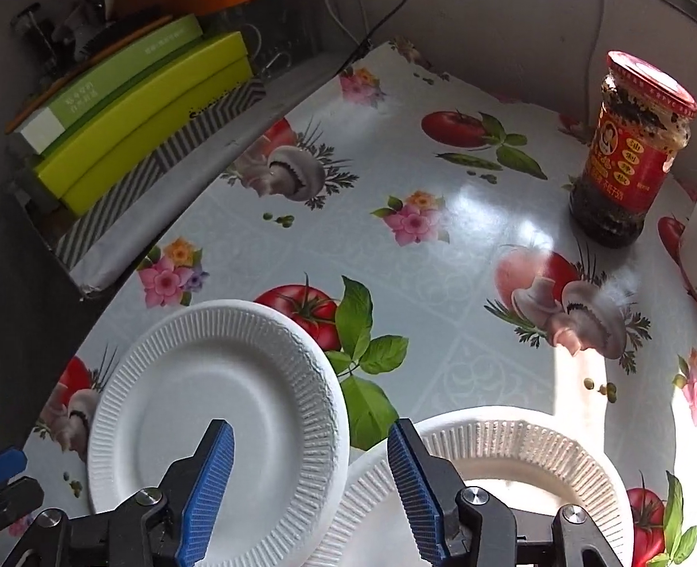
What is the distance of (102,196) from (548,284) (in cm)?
40.0

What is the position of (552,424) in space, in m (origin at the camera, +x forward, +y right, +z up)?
(0.137, 0.099, -0.061)

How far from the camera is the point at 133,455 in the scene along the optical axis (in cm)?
17.3

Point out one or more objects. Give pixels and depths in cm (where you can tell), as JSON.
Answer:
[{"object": "chili jar", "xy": [629, 158]}, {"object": "table", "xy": [452, 267], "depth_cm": 22.0}]

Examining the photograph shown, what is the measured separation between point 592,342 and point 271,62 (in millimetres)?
497

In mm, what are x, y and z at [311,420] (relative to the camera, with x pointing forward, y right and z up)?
(158, -17, -65)

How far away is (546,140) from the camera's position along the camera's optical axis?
0.967 feet

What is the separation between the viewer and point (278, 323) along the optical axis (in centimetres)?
18.9

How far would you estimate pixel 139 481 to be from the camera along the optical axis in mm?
163

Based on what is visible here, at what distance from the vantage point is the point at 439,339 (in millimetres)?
194

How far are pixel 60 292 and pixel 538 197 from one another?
0.735m

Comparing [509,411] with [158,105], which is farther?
[158,105]

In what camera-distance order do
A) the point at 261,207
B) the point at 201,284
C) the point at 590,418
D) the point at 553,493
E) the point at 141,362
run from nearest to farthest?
the point at 553,493 → the point at 590,418 → the point at 141,362 → the point at 201,284 → the point at 261,207

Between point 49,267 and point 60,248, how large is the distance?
0.355m

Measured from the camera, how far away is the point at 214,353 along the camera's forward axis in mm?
202

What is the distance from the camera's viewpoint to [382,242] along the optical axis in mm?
238

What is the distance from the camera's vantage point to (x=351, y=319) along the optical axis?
0.681ft

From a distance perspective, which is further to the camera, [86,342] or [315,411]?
[86,342]
